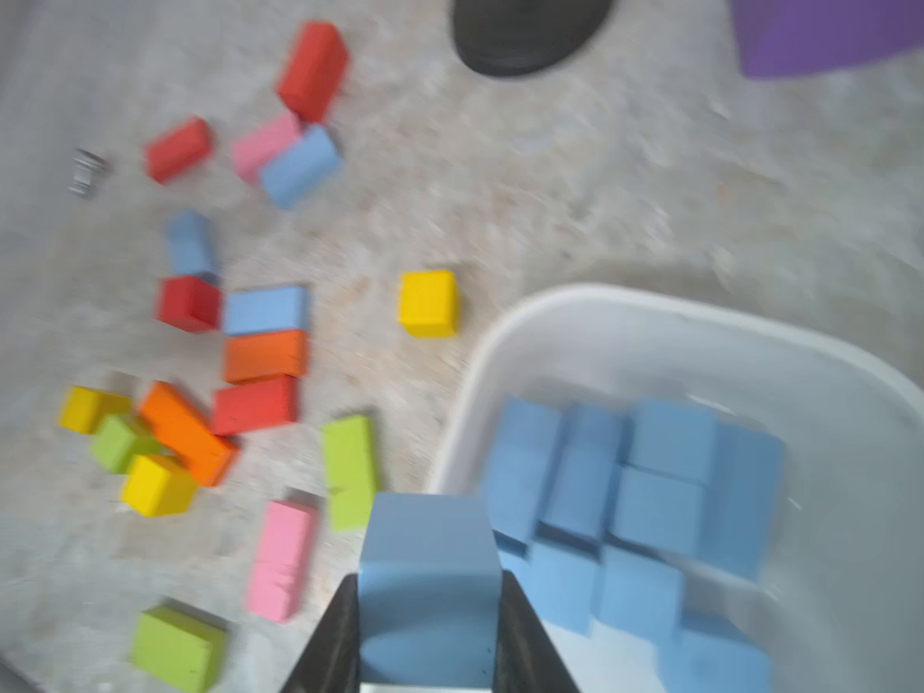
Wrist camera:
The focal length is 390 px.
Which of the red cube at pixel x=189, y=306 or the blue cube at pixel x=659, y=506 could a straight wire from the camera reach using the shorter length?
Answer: the blue cube
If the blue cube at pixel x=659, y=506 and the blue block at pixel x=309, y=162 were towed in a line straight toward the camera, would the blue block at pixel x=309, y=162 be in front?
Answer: no
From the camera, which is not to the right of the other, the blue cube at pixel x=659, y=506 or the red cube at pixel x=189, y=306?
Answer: the red cube
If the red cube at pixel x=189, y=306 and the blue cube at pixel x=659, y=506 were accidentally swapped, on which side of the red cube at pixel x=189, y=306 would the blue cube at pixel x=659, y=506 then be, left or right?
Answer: left
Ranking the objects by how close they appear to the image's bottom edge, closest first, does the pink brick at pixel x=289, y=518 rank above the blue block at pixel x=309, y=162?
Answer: yes
